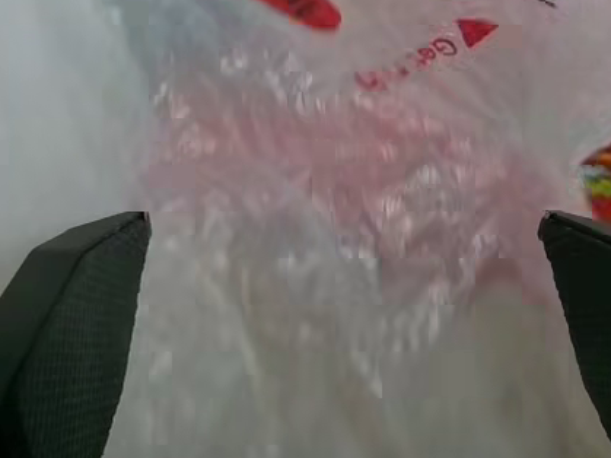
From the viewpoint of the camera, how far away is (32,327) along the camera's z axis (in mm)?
63

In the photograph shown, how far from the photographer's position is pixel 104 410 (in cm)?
7.7

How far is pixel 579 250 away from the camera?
93mm

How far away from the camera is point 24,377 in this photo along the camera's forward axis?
5.9 centimetres

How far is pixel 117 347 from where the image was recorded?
0.081 metres
